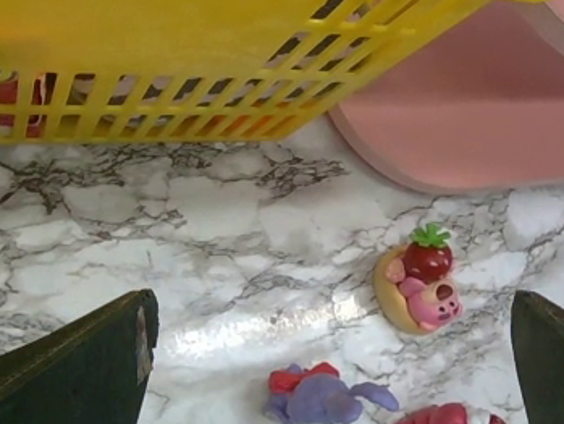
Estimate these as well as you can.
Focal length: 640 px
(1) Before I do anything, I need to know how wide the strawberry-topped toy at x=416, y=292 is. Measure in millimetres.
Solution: 51
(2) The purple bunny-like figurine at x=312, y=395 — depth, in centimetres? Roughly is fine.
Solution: 34
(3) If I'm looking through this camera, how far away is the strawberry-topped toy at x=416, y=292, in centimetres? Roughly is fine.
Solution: 41
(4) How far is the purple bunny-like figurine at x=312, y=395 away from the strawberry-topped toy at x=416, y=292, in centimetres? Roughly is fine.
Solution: 11
